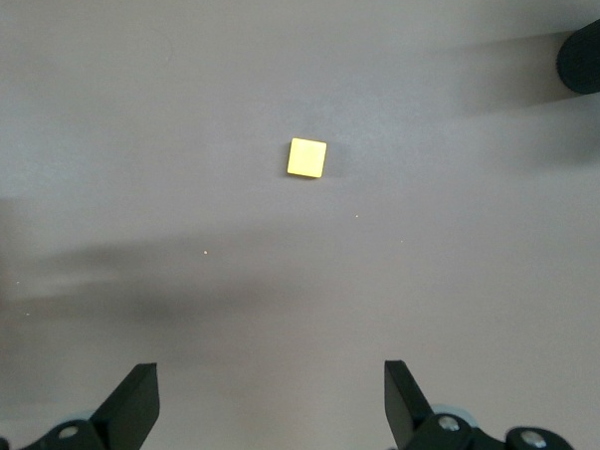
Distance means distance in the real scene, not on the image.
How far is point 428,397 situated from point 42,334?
0.657 meters

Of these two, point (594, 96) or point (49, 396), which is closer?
point (594, 96)

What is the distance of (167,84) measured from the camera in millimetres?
577

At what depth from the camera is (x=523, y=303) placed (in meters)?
0.624

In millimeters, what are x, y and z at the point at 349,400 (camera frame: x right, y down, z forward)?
(84, 298, 647)

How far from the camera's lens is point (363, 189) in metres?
0.599

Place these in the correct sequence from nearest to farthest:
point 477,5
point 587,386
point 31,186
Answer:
point 477,5 → point 31,186 → point 587,386

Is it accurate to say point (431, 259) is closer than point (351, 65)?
No

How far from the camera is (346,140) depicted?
58.9 centimetres

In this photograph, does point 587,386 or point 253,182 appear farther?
point 587,386

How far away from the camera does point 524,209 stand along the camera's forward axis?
23.71 inches

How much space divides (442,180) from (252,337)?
15.51 inches

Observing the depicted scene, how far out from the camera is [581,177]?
595 millimetres

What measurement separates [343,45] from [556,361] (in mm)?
618

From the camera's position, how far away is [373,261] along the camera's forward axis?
0.614 metres

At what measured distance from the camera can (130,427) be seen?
123mm

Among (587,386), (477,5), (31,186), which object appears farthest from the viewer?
(587,386)

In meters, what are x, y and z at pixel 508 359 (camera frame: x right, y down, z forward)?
(0.349, 0.225, 0.637)

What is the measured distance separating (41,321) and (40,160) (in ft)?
0.863

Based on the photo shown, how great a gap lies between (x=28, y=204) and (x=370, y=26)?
23.41 inches

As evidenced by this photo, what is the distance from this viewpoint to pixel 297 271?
2.021 feet

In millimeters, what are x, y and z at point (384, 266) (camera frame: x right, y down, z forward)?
(135, 66, 615)

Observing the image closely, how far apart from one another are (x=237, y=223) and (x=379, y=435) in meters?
0.437
